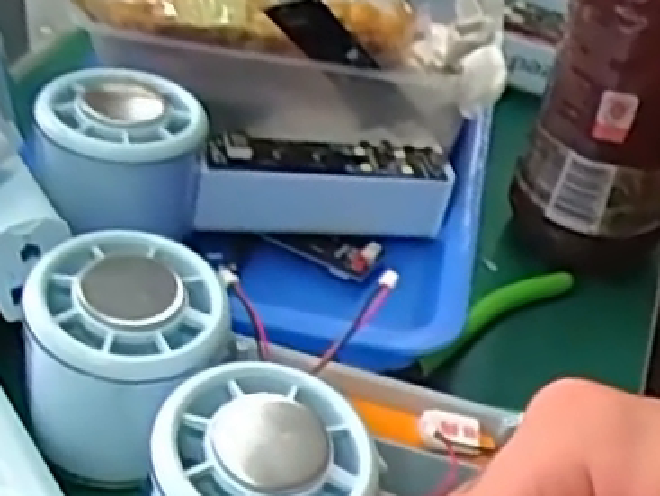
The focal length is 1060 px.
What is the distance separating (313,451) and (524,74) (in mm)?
296

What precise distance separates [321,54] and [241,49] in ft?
0.100

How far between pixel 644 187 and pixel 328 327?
135 mm

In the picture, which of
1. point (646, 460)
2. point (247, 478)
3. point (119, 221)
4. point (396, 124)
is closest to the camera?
point (646, 460)

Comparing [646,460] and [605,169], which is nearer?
[646,460]

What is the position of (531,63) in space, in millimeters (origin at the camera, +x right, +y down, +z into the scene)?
(96, -88, 507)

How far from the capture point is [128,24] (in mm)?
401

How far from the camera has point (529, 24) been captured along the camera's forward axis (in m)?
0.518

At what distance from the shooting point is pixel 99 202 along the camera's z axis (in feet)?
1.232

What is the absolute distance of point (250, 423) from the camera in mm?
271

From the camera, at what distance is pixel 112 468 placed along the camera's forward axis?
31.6 cm

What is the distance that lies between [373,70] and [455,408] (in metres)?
0.138

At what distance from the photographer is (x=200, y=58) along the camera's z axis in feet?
1.348

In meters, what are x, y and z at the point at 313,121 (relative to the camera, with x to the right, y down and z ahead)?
(-0.007, -0.052, 0.436)

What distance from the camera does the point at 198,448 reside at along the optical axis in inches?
10.80

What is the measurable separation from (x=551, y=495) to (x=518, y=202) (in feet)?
0.729

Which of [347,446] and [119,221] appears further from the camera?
[119,221]

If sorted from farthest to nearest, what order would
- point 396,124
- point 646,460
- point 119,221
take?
point 396,124, point 119,221, point 646,460

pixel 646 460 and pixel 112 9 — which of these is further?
pixel 112 9

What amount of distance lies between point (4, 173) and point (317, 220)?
0.388ft

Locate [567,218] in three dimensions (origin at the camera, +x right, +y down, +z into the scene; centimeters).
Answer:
(9.0, -1.1, 40.4)

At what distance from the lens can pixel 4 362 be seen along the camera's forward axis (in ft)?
1.066

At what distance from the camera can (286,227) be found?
0.401 metres
